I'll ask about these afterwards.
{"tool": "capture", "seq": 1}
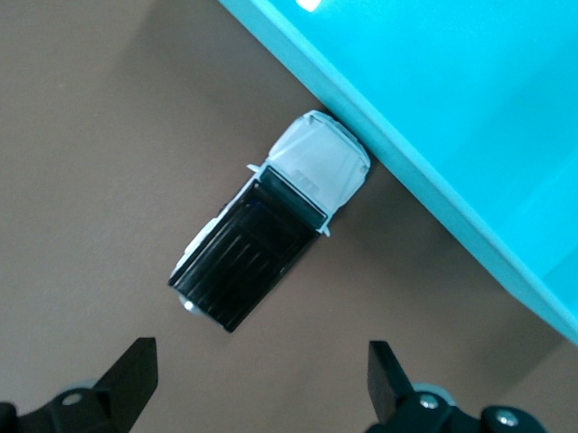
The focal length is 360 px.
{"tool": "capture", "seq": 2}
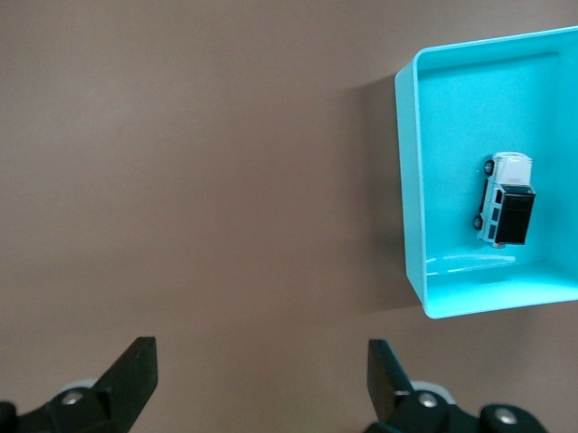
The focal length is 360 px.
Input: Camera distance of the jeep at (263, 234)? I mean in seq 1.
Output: 18.1 cm
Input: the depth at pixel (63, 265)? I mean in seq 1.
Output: 23.0 cm
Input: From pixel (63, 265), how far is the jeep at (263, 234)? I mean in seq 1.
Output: 14.2 cm
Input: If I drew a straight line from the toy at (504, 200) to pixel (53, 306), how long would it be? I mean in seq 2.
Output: 66.9 cm
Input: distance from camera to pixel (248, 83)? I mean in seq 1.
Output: 21.4 cm
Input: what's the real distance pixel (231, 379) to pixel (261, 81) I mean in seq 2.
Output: 46.1 cm
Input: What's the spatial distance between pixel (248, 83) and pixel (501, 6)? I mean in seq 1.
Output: 15.4 cm
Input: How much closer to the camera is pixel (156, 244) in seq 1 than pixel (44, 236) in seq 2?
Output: 29.3 cm
